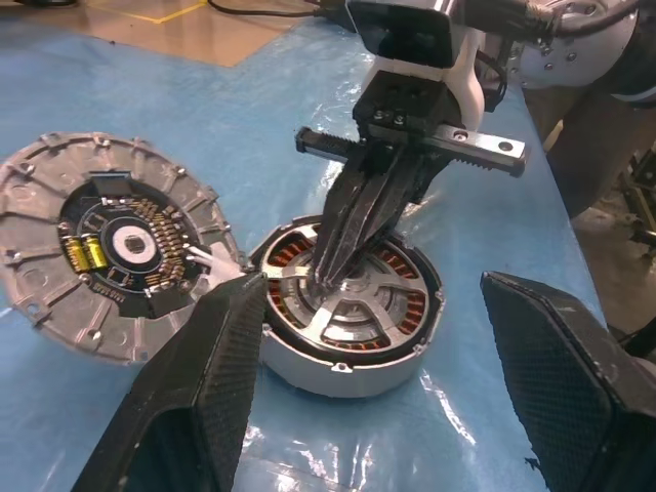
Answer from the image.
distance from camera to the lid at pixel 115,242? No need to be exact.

Approximately 14 cm.

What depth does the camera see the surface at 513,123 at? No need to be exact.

44 cm.

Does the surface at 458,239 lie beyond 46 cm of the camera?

Nope.

